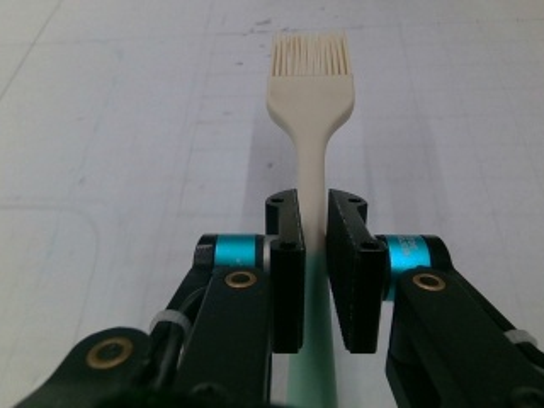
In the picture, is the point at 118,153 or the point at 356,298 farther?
the point at 118,153

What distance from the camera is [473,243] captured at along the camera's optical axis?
0.154m

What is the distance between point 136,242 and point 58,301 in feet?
0.132

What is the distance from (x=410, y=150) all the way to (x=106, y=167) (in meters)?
0.157

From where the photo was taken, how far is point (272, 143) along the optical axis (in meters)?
0.193

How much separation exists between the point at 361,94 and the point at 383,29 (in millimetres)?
60

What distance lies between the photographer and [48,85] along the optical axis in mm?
236

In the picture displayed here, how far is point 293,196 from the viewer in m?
0.102

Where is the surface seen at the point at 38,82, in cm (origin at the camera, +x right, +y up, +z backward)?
(-15.1, 7.8, -23.8)

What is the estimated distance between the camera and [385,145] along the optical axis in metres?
0.185

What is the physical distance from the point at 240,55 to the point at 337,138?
0.091 m

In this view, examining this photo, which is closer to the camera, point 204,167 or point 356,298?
point 356,298

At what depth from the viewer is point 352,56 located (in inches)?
8.73

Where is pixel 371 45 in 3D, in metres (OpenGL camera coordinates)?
(0.061, 0.098, -0.226)

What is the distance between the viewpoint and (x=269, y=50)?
23.2 cm

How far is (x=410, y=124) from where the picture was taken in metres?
0.190

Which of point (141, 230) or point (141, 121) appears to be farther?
point (141, 121)

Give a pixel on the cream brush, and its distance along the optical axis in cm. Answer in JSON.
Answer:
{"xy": [311, 94], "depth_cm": 12.6}
